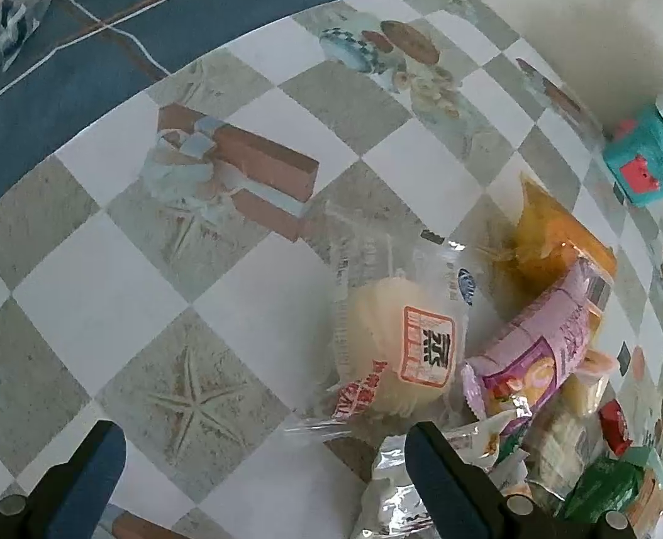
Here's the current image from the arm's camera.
Input: How much is the distance from the spot at (211,461) to the spot at (153,117)? (in cm) A rough figure will do. Format: JSON
Output: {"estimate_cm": 18}
Input: What's the depth to the spot at (153,117)? (in cm) A rough figure will do. Format: JSON
Output: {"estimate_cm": 18}
Input: which of the spot at (181,168) and the spot at (72,270) does the camera see from farther away
Format: JSON
Output: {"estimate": "spot at (181,168)"}
Input: Is it the case that the spot at (116,31) lies farther from the camera than the spot at (211,461)? Format: JSON
Output: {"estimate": true}
Input: From the camera, how far is the spot at (326,107)? (in cm) A rough figure will do. Format: JSON
Output: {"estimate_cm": 22}
Input: How much is the distance from the spot at (304,265) to the spot at (72,270)? (in cm) A rough figure will do. Format: JSON
Output: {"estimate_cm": 11}
Input: how far is the spot at (181,168) from the spot at (326,107) in real life
(in cm) A rough figure will do. Format: JSON
Output: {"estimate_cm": 9}
